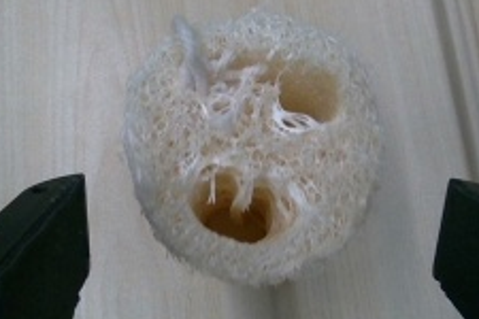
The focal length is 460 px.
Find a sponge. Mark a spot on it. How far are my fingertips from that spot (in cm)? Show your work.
Where the fingertips would meet: at (252, 192), depth ≈ 11.2 cm
Sponge: at (254, 141), depth ≈ 10.4 cm
Ahead = object depth − fingertip depth = 10.4 − 11.2 = -0.8 cm
Right of the fingertips ≈ 0.0 cm
Down from the fingertips ≈ -1.2 cm
Straight-line distance = √(ahead² + right² + down²) = √((-0.8)² + 0.0² + (-1.2)²) = 1.4 cm
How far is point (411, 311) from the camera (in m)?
0.171
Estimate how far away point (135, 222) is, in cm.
18.3
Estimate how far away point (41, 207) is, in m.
0.081
